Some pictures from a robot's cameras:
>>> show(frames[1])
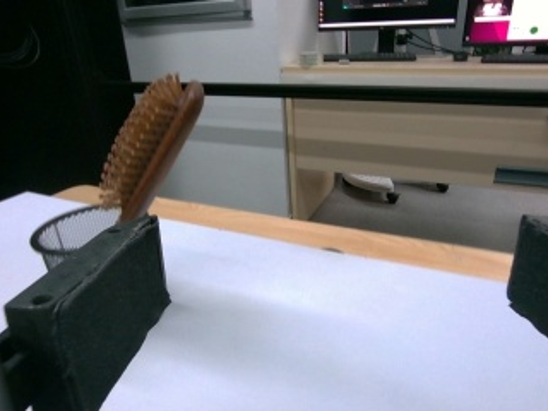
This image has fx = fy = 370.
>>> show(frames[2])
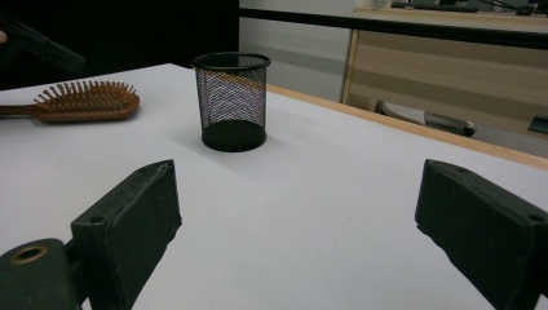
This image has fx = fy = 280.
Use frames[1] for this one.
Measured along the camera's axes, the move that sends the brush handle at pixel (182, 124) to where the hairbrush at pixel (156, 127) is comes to 0.019 metres to the left, 0.002 metres down and 0.001 metres forward.
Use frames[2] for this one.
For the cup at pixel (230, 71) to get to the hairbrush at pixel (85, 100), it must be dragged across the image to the left.
